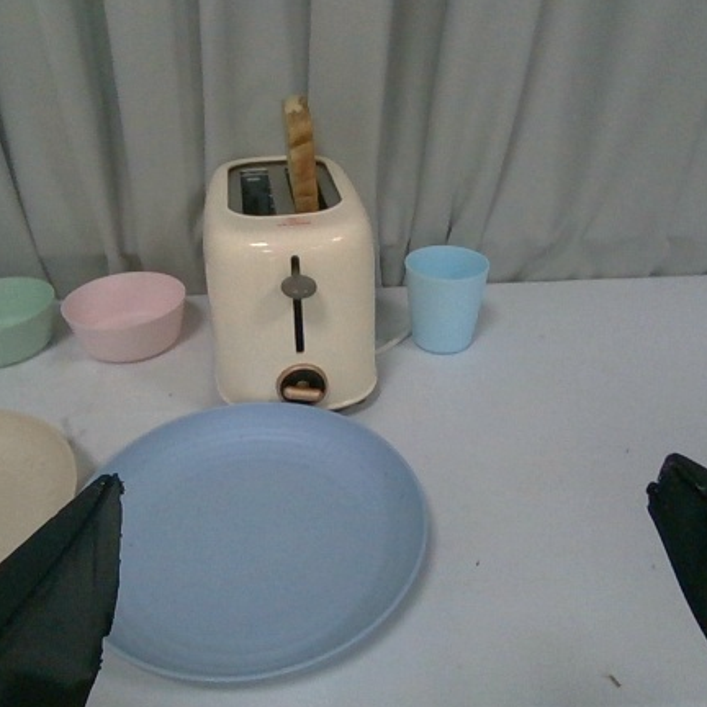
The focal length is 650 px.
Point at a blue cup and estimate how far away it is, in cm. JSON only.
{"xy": [444, 265], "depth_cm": 63.3}
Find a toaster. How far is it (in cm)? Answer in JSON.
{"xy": [292, 275], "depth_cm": 45.8}
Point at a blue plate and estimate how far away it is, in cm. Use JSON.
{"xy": [277, 519], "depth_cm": 43.6}
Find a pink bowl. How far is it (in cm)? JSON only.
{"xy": [108, 308], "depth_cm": 66.7}
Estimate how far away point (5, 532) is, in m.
0.432
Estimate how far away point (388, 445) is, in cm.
46.3
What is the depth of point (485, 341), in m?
0.632
